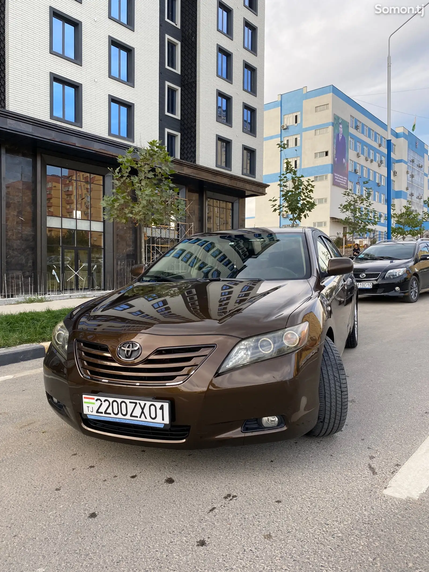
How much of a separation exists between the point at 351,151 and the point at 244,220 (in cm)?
3162

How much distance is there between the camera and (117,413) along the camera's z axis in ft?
7.60

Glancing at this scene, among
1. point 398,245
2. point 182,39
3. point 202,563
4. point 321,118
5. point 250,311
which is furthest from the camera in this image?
point 321,118

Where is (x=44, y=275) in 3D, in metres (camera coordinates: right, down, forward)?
(-6.59, -0.42, 17.06)

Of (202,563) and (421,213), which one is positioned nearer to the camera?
(202,563)

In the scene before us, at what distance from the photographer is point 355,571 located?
5.50 feet

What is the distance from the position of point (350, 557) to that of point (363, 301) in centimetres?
972

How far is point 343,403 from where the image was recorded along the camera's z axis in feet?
8.80

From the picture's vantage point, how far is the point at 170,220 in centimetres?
1241

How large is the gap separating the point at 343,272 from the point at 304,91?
168 feet

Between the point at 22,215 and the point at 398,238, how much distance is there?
28.3 meters

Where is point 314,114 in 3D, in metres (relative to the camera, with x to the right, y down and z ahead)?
(10.87, -18.70, 47.75)

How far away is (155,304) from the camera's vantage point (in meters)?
2.80

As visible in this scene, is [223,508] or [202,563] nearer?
[202,563]

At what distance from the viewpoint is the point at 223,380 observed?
221cm

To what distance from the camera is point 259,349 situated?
230 centimetres

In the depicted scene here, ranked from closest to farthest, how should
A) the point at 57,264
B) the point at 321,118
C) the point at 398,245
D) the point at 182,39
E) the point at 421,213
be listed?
the point at 398,245 < the point at 57,264 < the point at 182,39 < the point at 321,118 < the point at 421,213

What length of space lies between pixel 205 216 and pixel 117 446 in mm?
21539

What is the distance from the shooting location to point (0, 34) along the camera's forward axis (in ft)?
52.3

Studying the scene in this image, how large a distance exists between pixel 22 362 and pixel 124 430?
140 inches

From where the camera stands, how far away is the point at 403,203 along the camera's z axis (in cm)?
7094

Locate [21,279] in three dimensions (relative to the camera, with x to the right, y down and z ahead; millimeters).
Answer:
(-7196, -250, 16344)

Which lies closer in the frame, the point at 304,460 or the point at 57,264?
the point at 304,460
